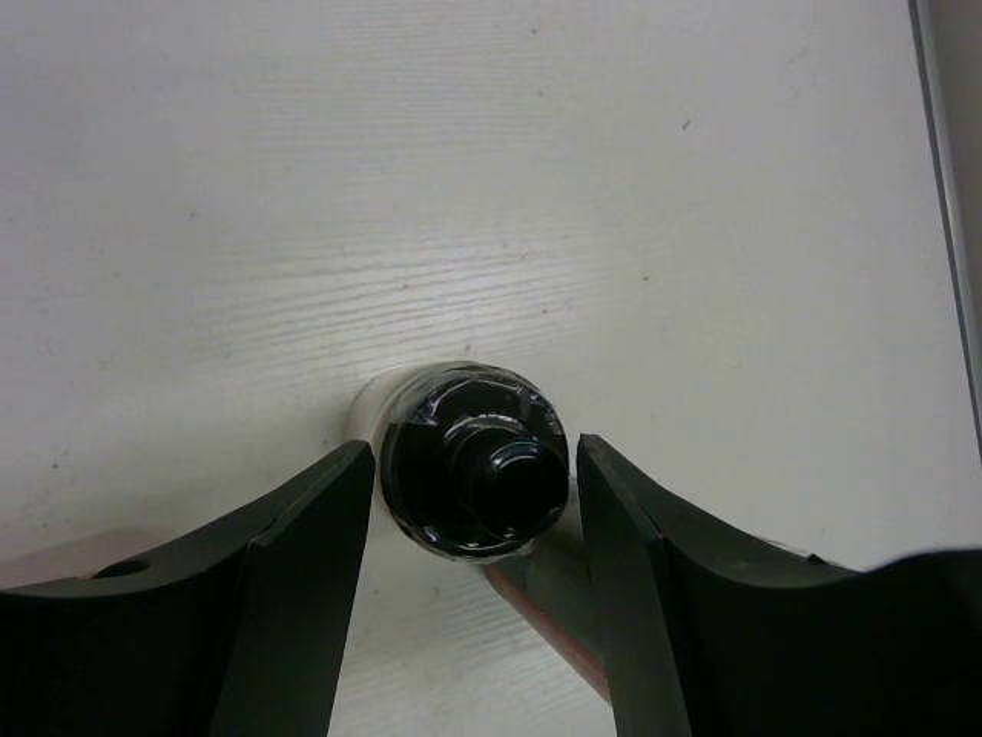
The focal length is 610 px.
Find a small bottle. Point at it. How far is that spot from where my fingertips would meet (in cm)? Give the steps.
Where the fingertips would meet: at (473, 452), depth ~ 14.9 cm
Small bottle: at (465, 436), depth ~ 15.9 cm
Ahead = object depth - fingertip depth = 15.9 - 14.9 = 1.0 cm
Right of the fingertips ~ -0.2 cm
Down from the fingertips ~ -0.3 cm
Total distance = sqrt(ahead**2 + right**2 + down**2) = sqrt(1.0**2 + (-0.2)**2 + (-0.3)**2) = 1.1 cm
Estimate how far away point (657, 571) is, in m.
0.077
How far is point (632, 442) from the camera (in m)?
0.317
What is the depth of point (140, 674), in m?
0.056
